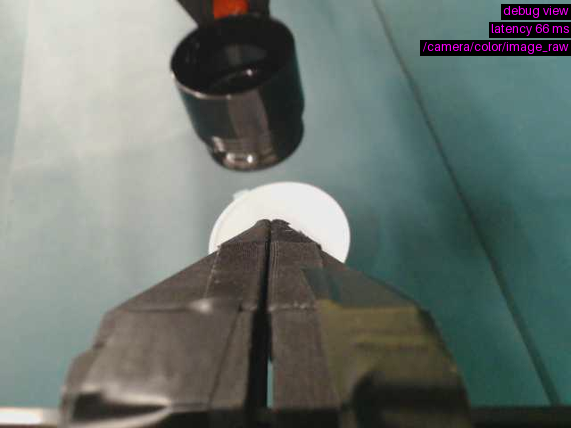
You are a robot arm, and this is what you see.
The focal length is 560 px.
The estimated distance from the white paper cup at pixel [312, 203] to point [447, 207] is 114mm.
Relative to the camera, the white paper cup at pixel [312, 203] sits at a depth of 325mm.
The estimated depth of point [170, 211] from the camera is 417mm.
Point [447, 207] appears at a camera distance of 387mm.
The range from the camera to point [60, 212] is 430mm.
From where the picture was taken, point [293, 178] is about 419mm away.
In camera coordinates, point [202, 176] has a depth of 432mm.
